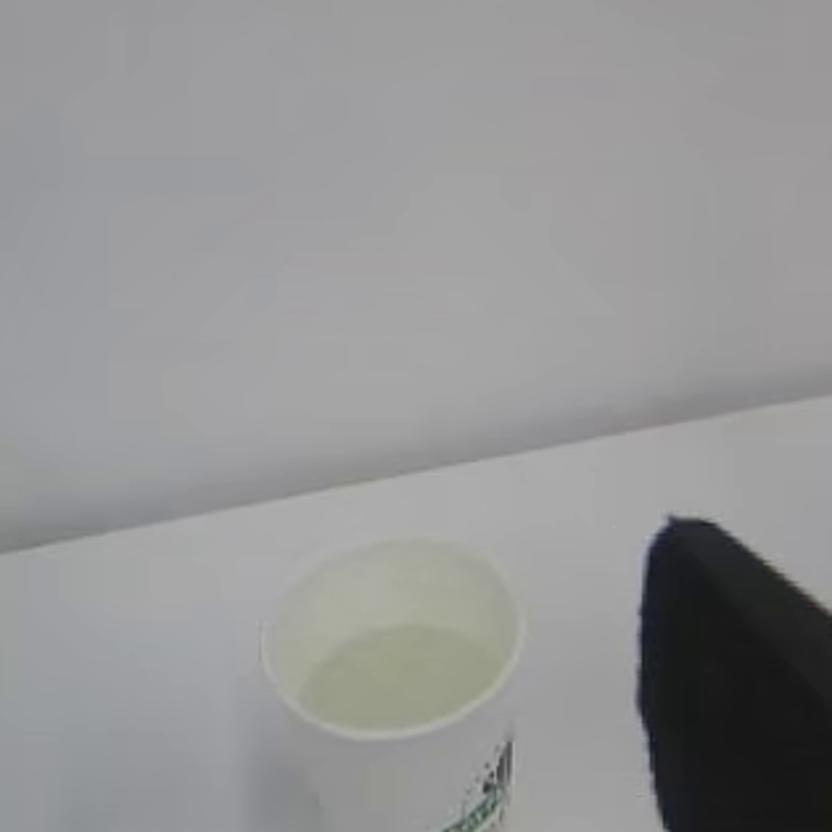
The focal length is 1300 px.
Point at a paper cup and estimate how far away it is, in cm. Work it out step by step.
Pixel: (379, 709)
Opposite edges: (305, 772), (511, 697)
Size in pixels = √((511 − 305)² + (772 − 697)²) = 219 px
True size ≈ 6.9 cm
Distance from the camera = focal length × true size / size in pixels = 1300 × 6.9 / 219 = 41.0 cm
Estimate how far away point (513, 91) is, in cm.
58.0
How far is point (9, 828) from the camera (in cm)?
51.1
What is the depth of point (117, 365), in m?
0.632
